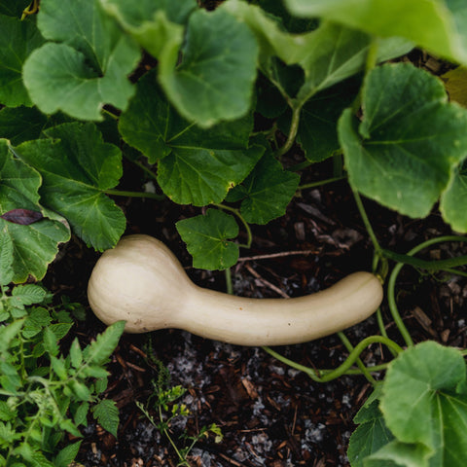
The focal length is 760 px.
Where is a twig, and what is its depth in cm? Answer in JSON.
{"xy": [278, 255], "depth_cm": 96.7}
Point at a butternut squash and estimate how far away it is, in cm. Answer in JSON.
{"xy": [216, 313], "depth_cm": 88.3}
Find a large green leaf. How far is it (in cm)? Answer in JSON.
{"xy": [188, 148], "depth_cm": 79.5}
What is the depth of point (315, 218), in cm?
97.8
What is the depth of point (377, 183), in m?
0.69
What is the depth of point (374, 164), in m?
0.71
